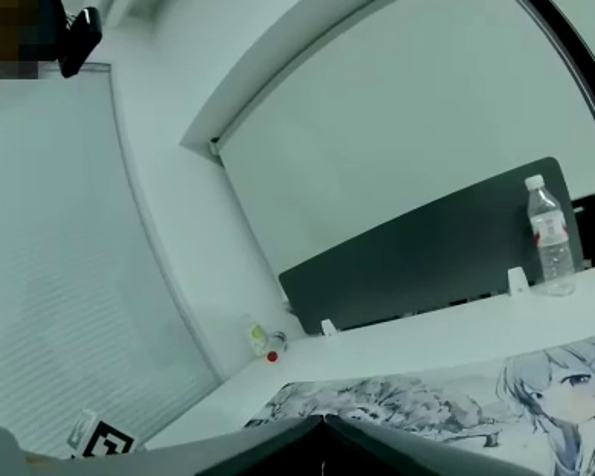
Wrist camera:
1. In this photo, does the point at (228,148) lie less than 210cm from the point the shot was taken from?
Yes
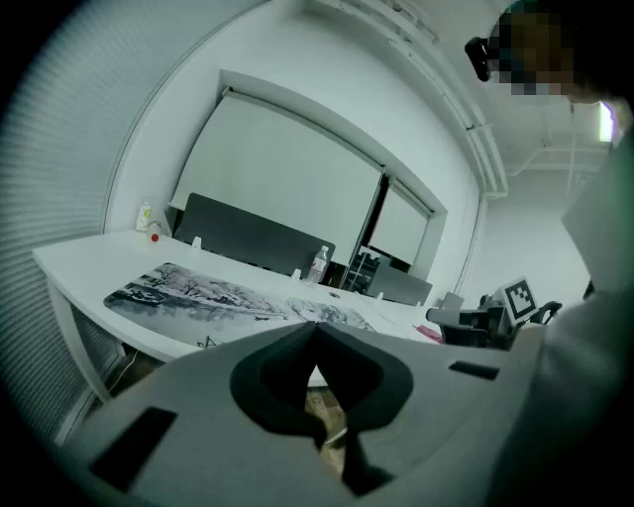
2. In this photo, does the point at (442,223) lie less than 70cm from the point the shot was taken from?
No
